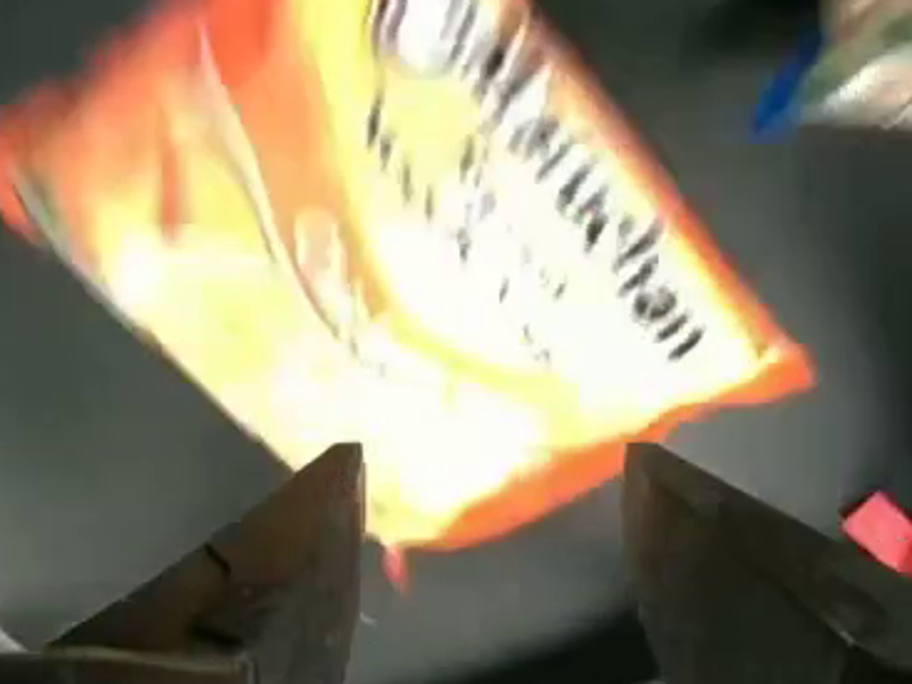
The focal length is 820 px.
**Question:** By how much, and which way, is the orange noodle packet at pixel (336, 177) off to the side of the gripper? (Unit: mm) Tell me briefly.
**Answer:** For the orange noodle packet at pixel (336, 177): 30 mm left.

**Question:** Estimate how much forward motion is left before the fingertips come level with the orange noodle packet at pixel (336, 177). (Unit: mm) Tell me briefly.
**Answer:** About 68 mm along the axis.

**Question:** up or down, gripper frame, gripper line to the orange noodle packet at pixel (336, 177), how far
(Unit: mm) Tell me briefly.
**Answer:** 32 mm up in the tool frame.

